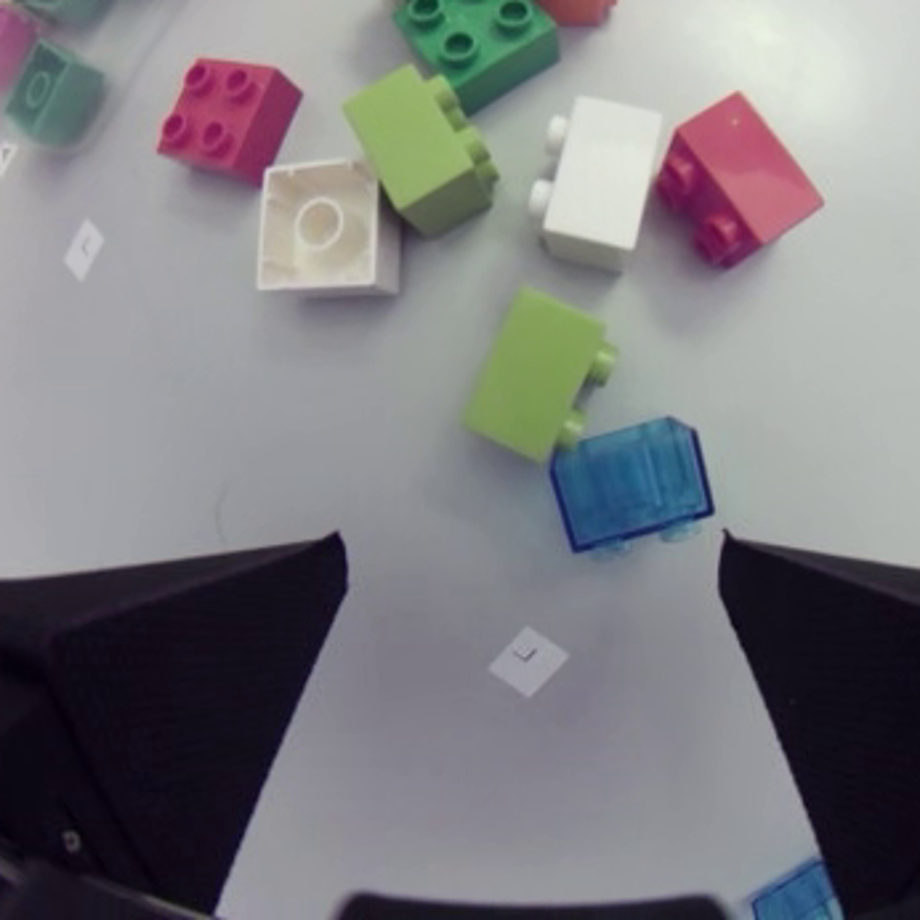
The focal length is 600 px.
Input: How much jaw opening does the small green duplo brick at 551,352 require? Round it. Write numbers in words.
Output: Two centimetres.
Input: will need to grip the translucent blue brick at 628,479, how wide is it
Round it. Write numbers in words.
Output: Three centimetres.
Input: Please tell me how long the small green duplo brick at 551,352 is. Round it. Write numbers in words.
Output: Three centimetres.
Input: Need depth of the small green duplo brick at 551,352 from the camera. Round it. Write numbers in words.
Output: Twelve centimetres.
